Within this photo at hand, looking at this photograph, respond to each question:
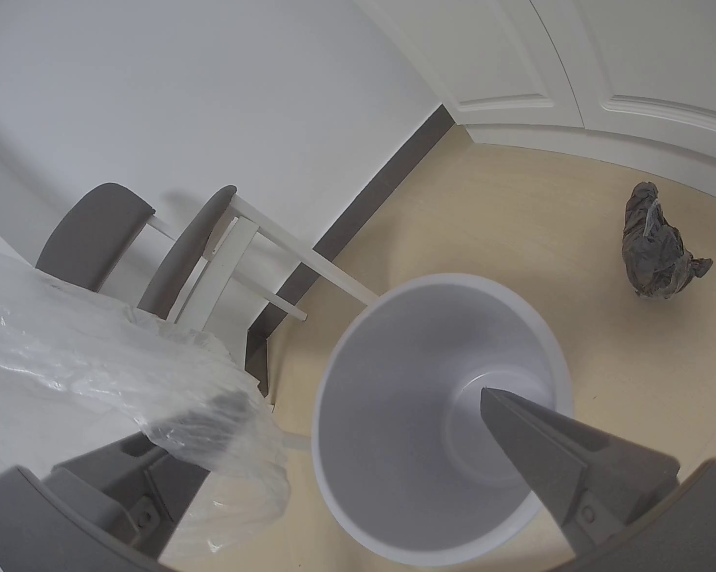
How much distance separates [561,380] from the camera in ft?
0.365

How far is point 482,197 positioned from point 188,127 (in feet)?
2.834

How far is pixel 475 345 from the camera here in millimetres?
301

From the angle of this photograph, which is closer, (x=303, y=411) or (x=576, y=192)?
(x=576, y=192)

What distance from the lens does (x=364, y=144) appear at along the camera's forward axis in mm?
775

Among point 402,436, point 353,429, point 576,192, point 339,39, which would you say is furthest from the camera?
point 339,39

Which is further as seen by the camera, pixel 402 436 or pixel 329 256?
pixel 329 256

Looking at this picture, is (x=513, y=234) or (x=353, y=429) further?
(x=513, y=234)

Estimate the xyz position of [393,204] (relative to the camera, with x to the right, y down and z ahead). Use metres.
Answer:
(0.123, -0.285, 0.847)

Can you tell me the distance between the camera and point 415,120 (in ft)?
2.546

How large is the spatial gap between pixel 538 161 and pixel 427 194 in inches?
13.14

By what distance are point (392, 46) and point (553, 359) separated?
0.974 meters

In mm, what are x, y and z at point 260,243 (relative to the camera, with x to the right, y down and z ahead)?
(-342, -145, 836)

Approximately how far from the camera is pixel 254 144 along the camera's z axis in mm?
677

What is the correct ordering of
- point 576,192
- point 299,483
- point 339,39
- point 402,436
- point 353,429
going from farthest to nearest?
point 339,39
point 299,483
point 576,192
point 402,436
point 353,429

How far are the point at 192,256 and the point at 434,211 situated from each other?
589 millimetres

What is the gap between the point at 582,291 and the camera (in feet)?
0.990

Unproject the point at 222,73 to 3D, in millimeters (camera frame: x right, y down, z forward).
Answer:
(-405, -622, 535)

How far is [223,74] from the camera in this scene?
0.539 metres

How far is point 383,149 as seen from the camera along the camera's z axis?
801 mm

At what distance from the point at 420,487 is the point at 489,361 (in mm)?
194

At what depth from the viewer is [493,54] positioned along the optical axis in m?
0.319

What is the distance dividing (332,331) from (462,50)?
0.769 metres
